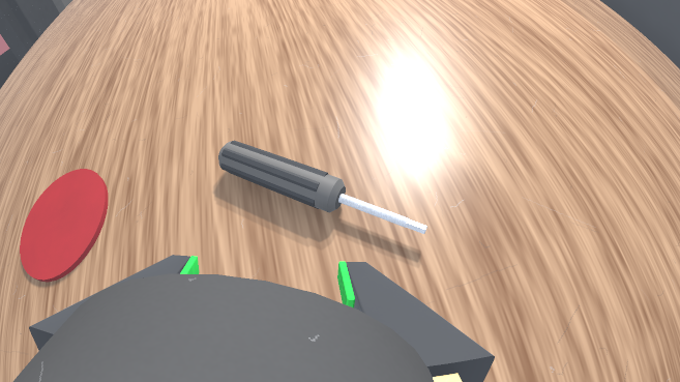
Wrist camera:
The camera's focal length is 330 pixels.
**For this image, determine the depth of the screwdriver.
(A) 9.1cm
(B) 16.4cm
(C) 53.3cm
(D) 29.6cm**
B

**Is the gripper pointing at the screwdriver tightly enough, meaning within 3.7cm?
(A) Yes
(B) No**
A

**Along the approach direction, how far is point [340, 219] past the fingertips?
(A) 21.6cm
(B) 3.0cm
(C) 11.2cm
(D) 5.8cm**
D

**distance gripper fingertips→the coaster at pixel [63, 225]?
(A) 8.3cm
(B) 17.9cm
(C) 38.6cm
(D) 3.9cm**
B

